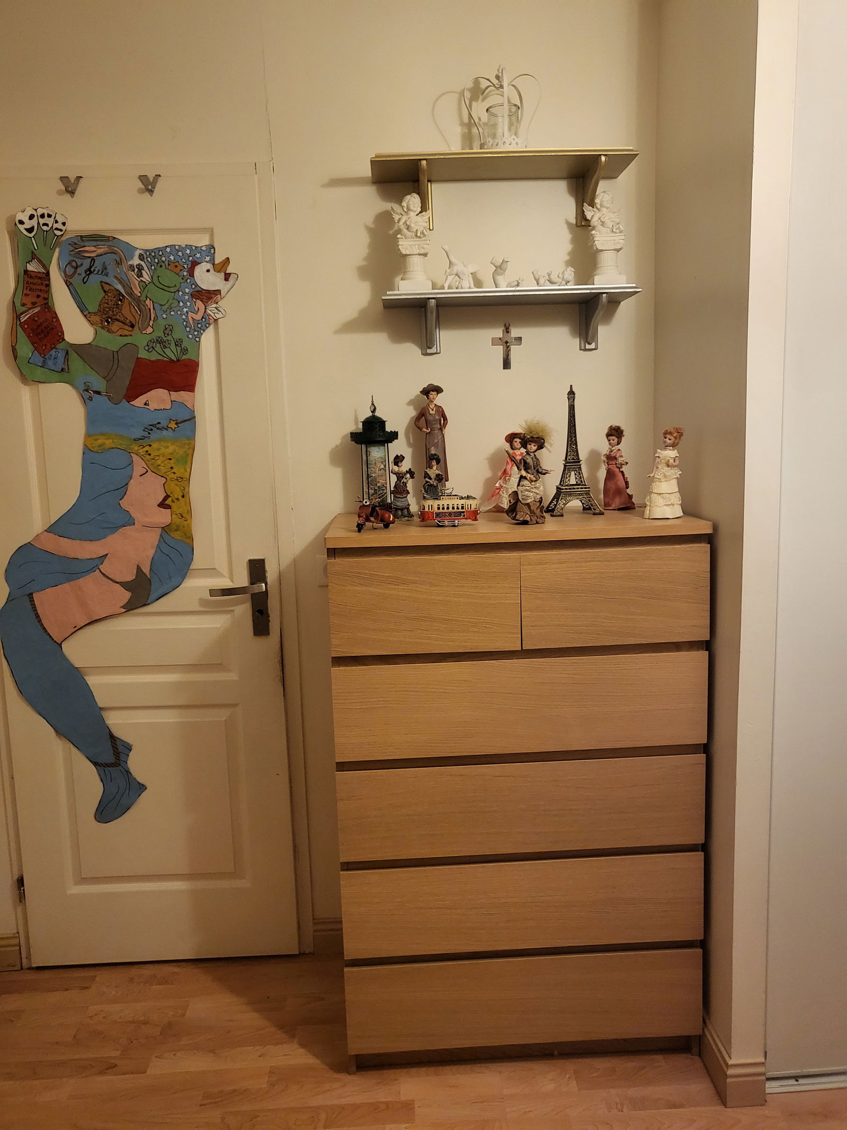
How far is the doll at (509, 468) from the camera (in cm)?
214.3
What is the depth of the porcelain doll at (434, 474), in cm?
198.0
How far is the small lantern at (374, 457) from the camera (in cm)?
210.3
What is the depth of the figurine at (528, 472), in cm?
187.1
